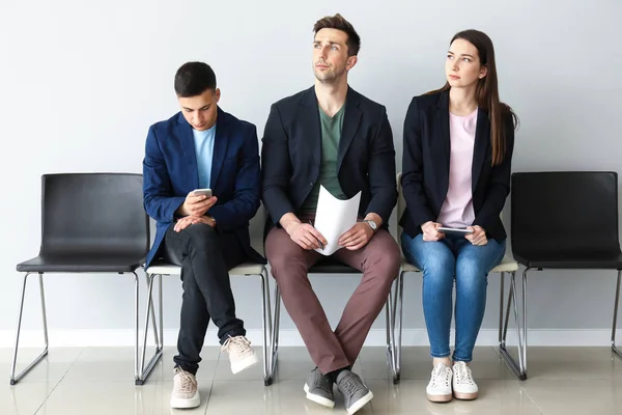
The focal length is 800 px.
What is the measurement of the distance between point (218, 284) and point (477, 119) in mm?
1345

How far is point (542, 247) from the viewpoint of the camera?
381 cm

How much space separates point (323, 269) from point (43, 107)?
1640 mm

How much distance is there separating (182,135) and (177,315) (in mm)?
1044

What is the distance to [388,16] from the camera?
384 cm

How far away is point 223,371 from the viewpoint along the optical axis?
11.8 ft

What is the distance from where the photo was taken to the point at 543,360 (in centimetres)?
378

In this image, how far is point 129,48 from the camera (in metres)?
3.85

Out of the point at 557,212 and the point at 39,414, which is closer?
the point at 39,414

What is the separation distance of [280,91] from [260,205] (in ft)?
1.88

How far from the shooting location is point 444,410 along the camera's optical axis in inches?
124

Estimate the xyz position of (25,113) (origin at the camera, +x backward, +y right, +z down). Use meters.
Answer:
(-3.89, -1.39, -0.46)

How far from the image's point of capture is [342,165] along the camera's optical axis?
11.5ft

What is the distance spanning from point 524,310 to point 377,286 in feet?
2.46

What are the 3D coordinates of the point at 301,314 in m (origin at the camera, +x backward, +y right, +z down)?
(-3.20, -0.04, 0.43)

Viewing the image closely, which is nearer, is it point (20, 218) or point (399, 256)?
point (399, 256)

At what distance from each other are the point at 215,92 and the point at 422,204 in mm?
1012

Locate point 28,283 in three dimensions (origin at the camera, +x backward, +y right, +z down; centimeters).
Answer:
(-398, -141, 38)

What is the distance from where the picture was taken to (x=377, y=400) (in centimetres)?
325

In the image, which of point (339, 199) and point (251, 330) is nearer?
point (339, 199)

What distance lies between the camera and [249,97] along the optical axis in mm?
3887
